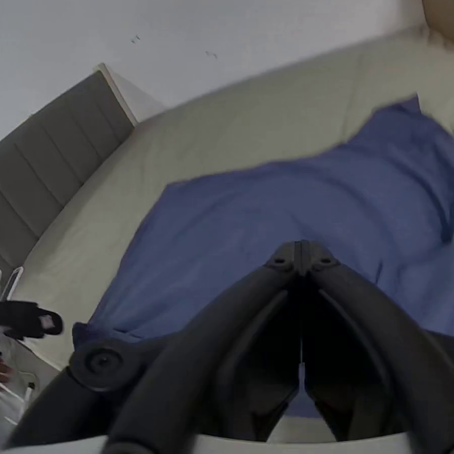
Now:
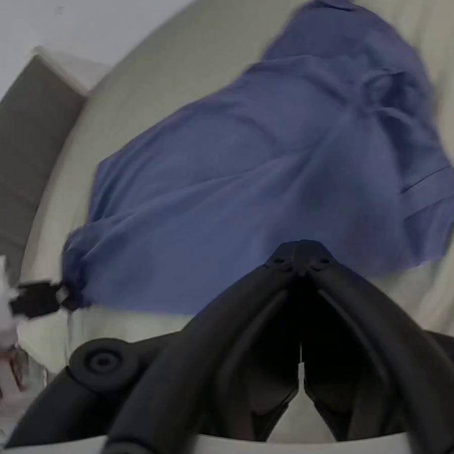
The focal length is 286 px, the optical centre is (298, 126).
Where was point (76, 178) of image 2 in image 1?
[126, 195]
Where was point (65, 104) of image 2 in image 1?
[115, 125]
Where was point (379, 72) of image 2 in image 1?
[442, 165]
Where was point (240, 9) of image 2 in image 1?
[317, 94]
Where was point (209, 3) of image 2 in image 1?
[281, 80]
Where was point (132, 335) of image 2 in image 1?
hidden
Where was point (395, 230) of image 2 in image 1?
out of view
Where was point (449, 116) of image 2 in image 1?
out of view
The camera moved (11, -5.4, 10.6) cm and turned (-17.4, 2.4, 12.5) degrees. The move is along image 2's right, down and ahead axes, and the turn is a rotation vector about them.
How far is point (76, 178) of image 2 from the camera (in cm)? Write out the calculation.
In image 1: (126, 195)
Lens distortion: too large to triangulate
Depth by eye ≈ 60.6 cm
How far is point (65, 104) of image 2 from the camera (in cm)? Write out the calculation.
In image 1: (115, 125)
Lens distortion: too large to triangulate
Depth by eye ≈ 105.2 cm
